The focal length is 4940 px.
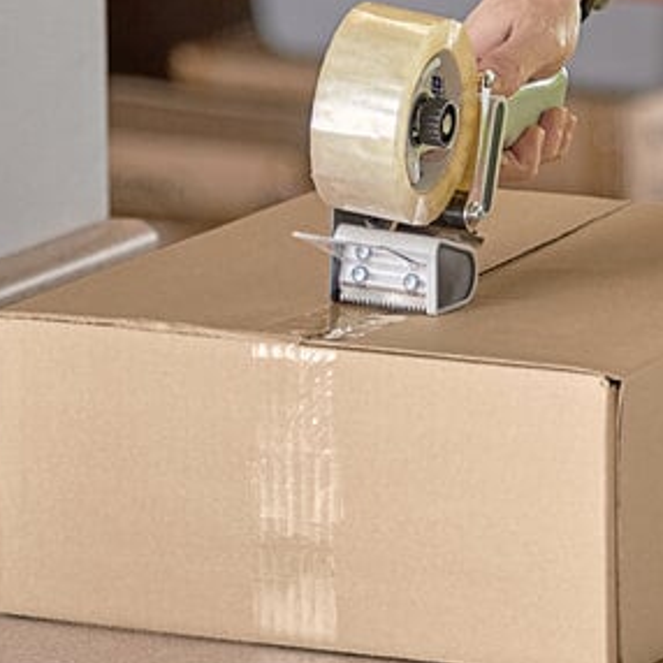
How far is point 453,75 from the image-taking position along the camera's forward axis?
8.39 feet

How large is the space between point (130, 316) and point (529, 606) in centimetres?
27

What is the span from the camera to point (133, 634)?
2636 mm

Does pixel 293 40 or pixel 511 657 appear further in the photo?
pixel 293 40

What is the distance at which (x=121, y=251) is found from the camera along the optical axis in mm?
3468

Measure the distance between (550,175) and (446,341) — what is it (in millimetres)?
3167

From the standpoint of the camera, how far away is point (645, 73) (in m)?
6.05

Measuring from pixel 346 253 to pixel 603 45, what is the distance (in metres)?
3.44

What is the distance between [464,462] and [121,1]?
4.43 metres

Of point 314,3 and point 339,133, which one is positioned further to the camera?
point 314,3

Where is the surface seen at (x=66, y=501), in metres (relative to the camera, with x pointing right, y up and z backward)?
(-0.14, -0.09, -2.63)

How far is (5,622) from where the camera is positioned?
2685mm

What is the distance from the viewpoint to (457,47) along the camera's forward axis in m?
2.56

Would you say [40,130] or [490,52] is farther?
[40,130]

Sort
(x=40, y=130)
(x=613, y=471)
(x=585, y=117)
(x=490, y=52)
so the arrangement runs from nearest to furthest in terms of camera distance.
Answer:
(x=613, y=471), (x=490, y=52), (x=40, y=130), (x=585, y=117)

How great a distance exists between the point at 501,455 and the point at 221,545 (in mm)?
202

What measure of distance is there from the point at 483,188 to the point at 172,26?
4214mm

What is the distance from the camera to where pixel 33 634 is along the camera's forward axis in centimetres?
265

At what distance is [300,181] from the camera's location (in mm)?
5882

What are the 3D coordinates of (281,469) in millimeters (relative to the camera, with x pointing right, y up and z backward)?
(-25, -70, -2526)

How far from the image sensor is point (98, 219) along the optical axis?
11.6 ft

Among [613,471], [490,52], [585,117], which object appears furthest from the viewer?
[585,117]

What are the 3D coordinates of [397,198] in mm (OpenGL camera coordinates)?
(34, 68, -2519)
